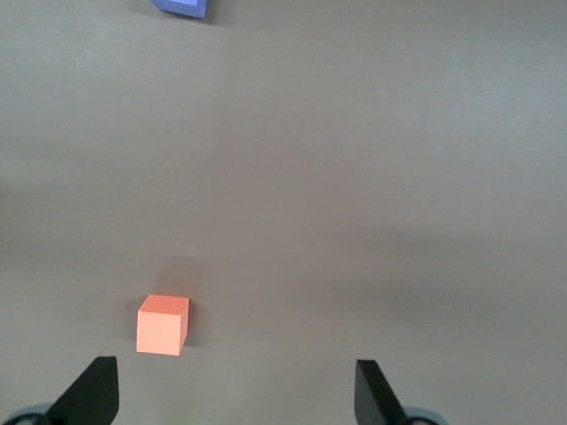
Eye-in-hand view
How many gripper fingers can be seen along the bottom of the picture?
Two
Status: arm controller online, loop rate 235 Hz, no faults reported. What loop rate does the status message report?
235 Hz
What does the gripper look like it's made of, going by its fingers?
Possibly black plastic or rubber
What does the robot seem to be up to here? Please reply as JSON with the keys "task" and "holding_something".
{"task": "probably getting ready to pick up or move a block", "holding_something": false}
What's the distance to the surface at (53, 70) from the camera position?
Estimated at 20.5 in.
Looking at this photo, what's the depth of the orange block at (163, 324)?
21.7 in or so.
